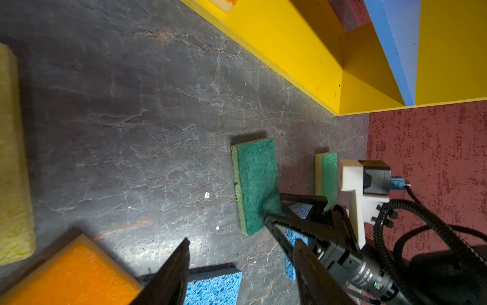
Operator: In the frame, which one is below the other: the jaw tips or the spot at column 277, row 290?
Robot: the spot at column 277, row 290
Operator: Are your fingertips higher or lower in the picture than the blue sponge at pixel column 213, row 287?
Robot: higher
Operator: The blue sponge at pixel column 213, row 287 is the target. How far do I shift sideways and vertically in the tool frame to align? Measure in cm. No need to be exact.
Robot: 3 cm to the left, 13 cm down
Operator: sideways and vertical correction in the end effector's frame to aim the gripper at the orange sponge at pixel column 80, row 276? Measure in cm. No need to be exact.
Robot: 11 cm to the left, 4 cm down
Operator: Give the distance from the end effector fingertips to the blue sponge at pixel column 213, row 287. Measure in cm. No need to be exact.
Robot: about 14 cm
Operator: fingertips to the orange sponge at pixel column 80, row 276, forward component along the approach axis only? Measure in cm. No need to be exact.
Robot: about 1 cm
